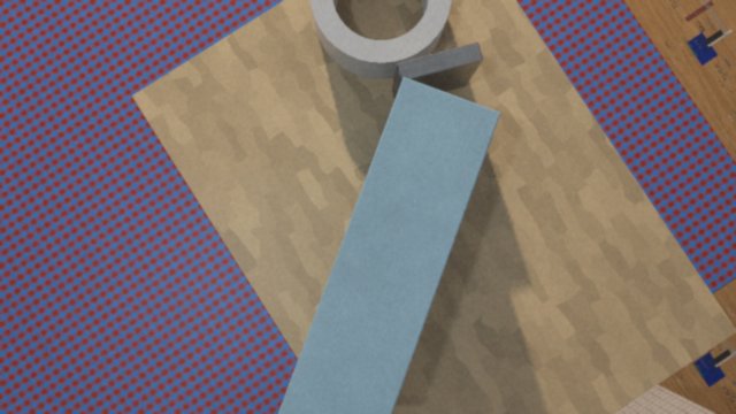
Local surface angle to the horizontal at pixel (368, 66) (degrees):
89°
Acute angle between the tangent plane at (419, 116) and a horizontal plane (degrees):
0°
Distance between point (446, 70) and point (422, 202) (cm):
12.6 centimetres
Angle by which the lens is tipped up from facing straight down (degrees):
3°
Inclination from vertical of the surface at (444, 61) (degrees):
89°
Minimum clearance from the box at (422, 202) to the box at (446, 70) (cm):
1.5 centimetres
